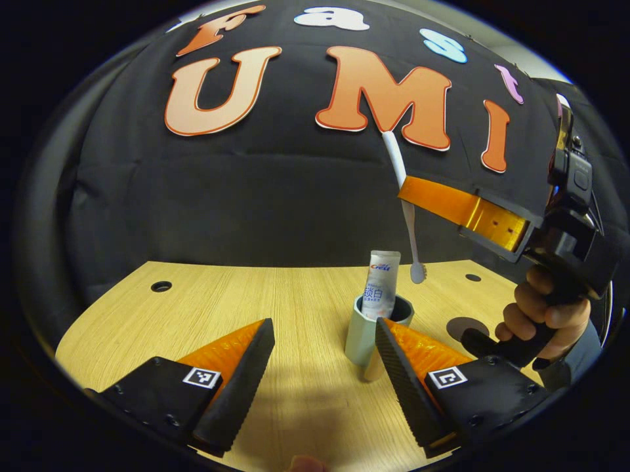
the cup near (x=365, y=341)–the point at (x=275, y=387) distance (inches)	5.7
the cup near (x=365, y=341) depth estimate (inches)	9.4
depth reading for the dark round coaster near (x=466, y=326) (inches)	12.7
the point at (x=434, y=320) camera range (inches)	13.9
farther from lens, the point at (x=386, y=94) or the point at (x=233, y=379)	point at (x=386, y=94)
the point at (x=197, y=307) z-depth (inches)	14.2
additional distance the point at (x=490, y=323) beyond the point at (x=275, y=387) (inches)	4.1
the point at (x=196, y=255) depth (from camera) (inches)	20.4
